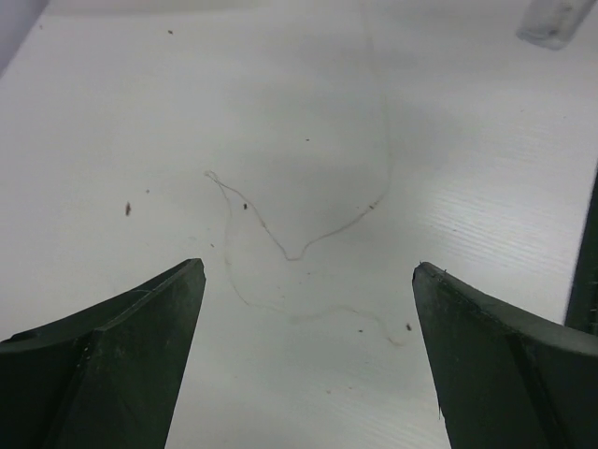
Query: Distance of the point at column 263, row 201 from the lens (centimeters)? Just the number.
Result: 35.9
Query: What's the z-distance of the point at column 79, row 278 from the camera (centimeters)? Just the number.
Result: 37.4
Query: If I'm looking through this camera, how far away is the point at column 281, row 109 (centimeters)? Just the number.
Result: 38.6
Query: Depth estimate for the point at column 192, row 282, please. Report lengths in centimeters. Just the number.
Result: 13.7
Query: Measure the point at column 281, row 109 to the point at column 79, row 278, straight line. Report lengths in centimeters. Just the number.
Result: 27.3
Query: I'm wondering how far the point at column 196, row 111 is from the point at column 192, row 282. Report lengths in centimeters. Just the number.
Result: 31.9
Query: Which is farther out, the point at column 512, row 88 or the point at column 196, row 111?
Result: point at column 196, row 111
